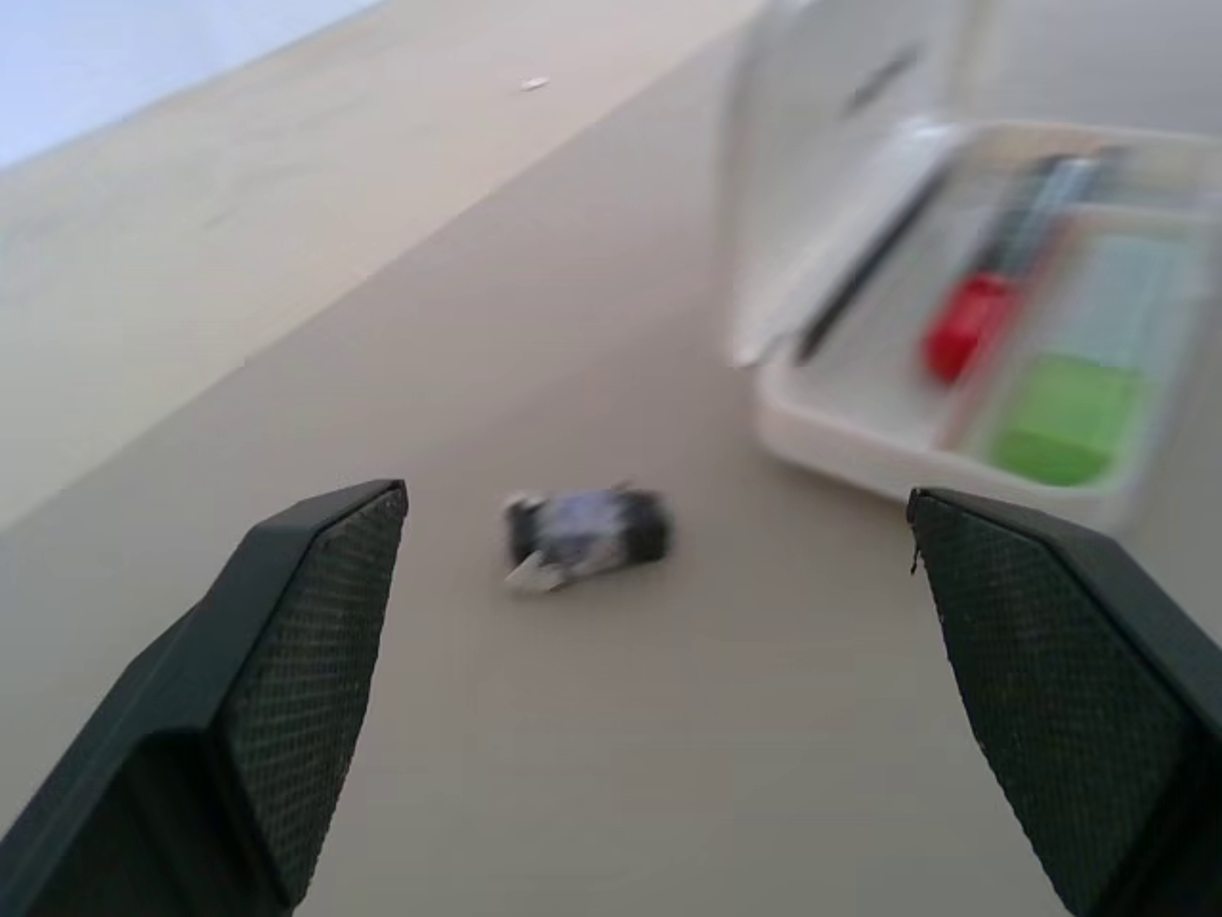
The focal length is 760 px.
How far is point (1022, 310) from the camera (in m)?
0.222
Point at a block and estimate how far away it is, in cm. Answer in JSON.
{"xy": [590, 532], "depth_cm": 18.3}
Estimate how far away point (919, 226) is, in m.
0.271
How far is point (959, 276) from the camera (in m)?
0.248
